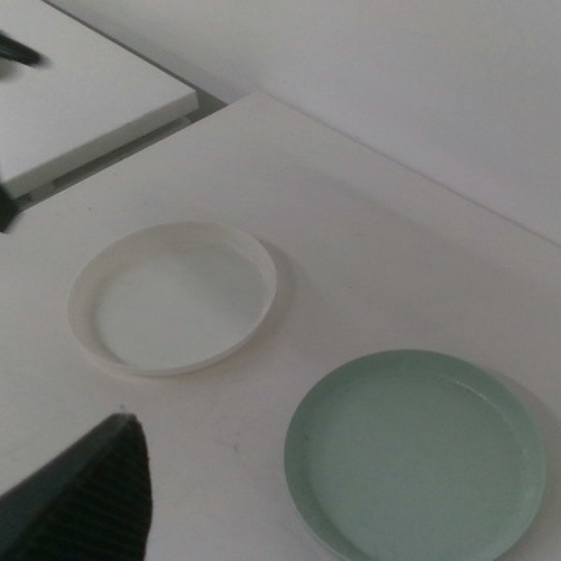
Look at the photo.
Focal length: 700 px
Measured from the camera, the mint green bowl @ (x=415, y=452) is 53cm away.
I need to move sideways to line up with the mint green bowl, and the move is 6cm right.
